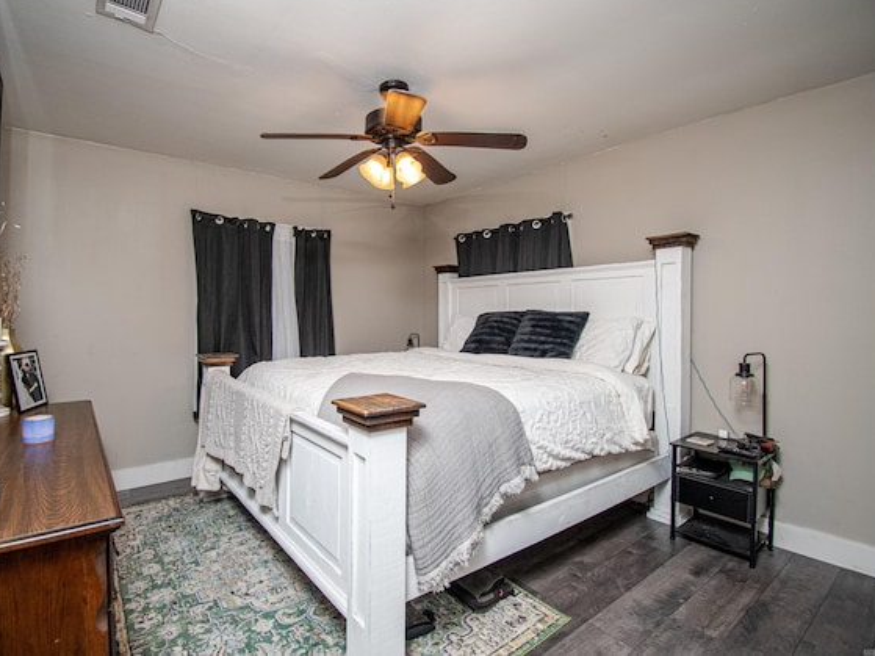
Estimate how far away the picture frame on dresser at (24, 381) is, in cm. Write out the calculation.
Edges: (18, 351), (31, 410)
Real size ~ 29.1 cm
Size in pixels = sqrt((31 - 18)**2 + (410 - 351)**2) = 60 px
Focal length ~ 450 px
Distance = focal length * real size / size in pixels = 450 * 29.1 / 60 = 218.2 cm
